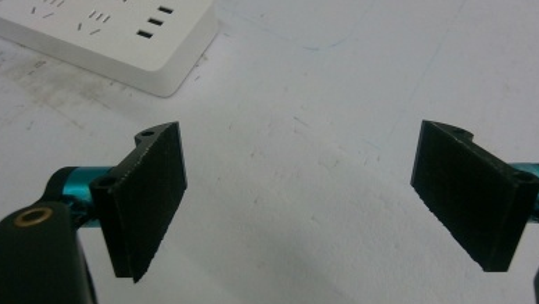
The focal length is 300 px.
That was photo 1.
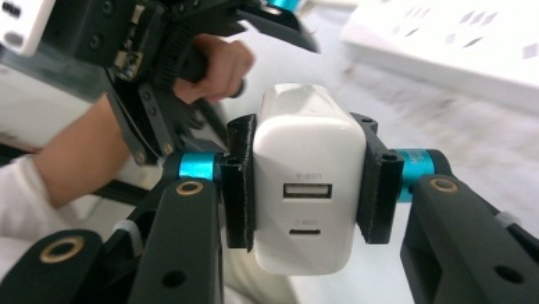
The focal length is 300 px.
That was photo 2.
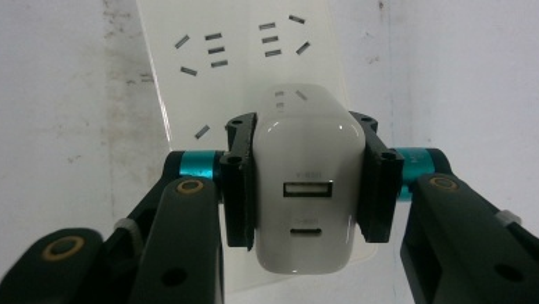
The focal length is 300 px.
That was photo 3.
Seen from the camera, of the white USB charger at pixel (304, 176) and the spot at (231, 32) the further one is the spot at (231, 32).
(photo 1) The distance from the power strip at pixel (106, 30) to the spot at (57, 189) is 18.3 cm.
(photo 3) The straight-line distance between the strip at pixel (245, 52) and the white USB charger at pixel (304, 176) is 8.1 cm.
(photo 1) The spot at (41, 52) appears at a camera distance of 24.7 cm.
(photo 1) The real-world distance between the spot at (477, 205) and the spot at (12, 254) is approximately 10.6 cm.
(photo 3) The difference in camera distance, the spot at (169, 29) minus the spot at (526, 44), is -4.0 cm.
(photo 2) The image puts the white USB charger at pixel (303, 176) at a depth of 8.9 cm.
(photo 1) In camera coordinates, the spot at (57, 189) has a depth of 8.0 cm.
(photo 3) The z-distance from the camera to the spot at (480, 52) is 17.6 cm.
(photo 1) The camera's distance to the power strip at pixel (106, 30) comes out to 22.1 cm.
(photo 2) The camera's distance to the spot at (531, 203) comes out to 14.0 cm.
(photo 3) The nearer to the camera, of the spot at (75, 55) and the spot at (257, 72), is the spot at (257, 72).
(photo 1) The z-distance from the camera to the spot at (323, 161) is 20.7 cm.
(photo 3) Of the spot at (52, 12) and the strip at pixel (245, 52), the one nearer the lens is the strip at pixel (245, 52).
